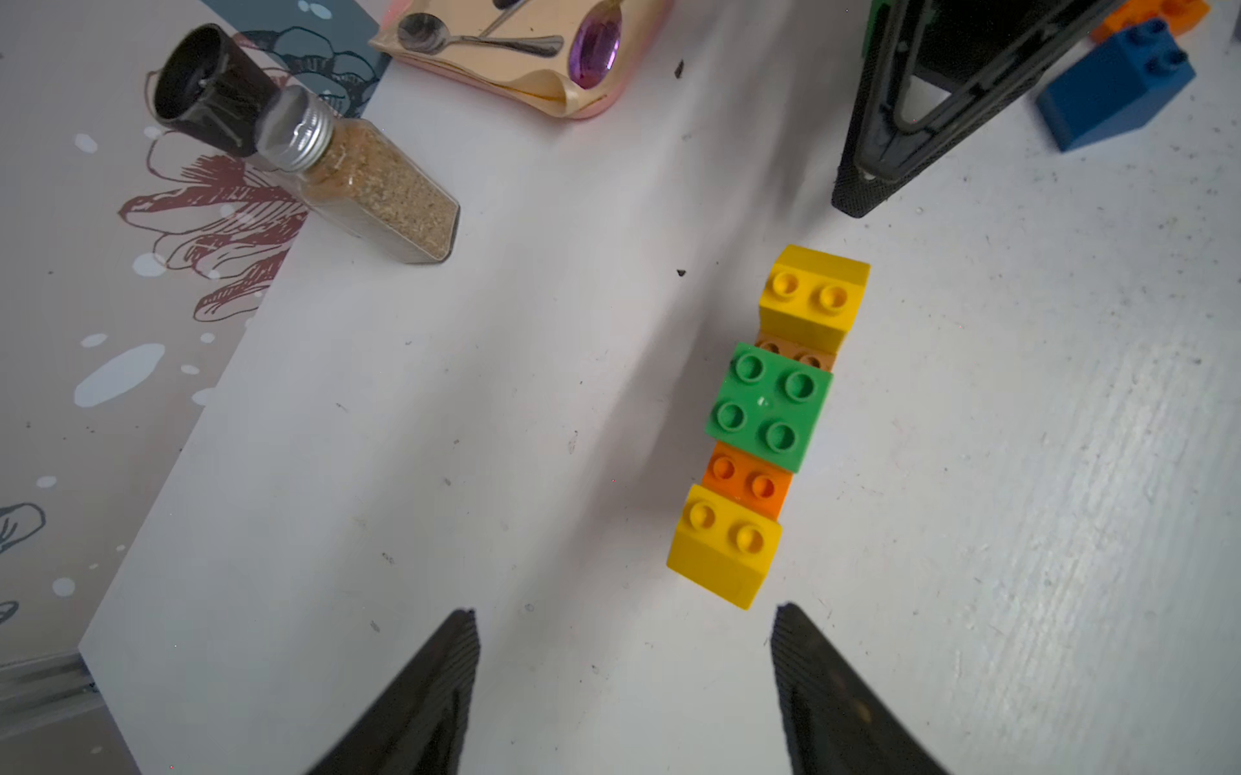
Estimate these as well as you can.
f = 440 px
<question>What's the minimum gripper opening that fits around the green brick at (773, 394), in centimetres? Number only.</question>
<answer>3.0</answer>
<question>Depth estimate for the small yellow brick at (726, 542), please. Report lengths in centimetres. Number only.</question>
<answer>14.2</answer>
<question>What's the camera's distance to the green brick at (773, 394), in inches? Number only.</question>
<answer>5.5</answer>
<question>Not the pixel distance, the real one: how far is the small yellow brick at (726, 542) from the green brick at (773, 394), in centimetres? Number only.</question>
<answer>4.7</answer>
